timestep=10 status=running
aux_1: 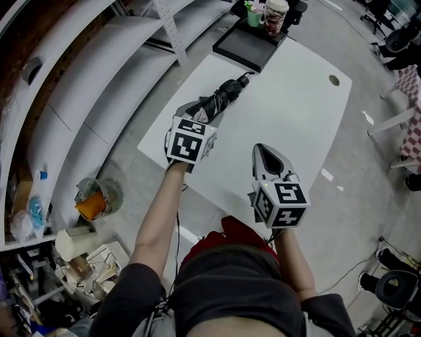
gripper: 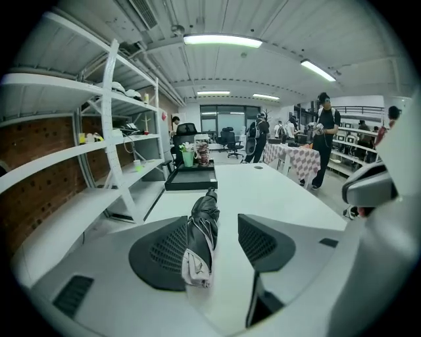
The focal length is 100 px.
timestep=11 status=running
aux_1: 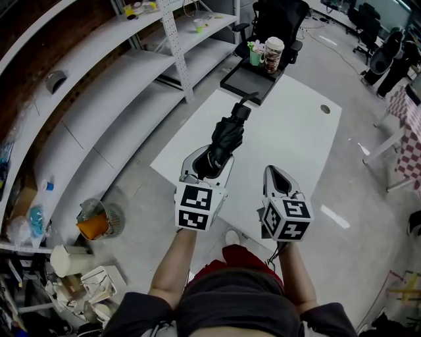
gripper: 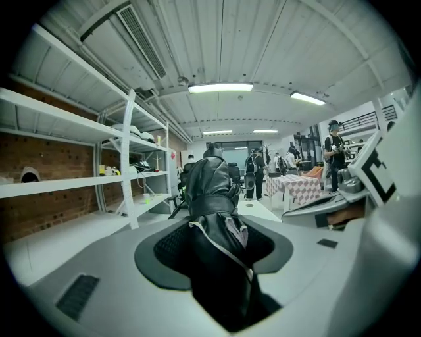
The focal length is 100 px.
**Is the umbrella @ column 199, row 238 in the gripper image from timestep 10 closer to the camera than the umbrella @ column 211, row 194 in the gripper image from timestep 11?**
no

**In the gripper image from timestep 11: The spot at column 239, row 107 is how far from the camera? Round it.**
2.8 m

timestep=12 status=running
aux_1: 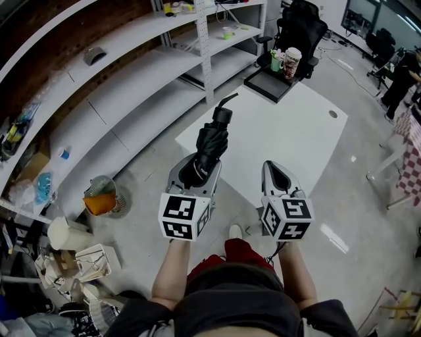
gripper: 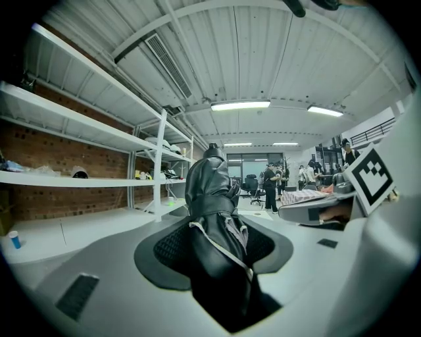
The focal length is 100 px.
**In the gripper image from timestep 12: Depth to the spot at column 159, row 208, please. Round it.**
1.1 m

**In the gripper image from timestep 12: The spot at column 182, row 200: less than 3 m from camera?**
yes

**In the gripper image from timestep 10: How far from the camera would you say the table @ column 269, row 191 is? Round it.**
0.4 m

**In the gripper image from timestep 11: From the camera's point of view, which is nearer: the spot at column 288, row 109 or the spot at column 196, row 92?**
the spot at column 196, row 92

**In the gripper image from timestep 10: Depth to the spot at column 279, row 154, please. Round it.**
1.4 m

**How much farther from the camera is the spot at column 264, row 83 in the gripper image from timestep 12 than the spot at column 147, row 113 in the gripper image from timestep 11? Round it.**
0.4 m

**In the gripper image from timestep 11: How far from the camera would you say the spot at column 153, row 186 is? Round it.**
1.8 m

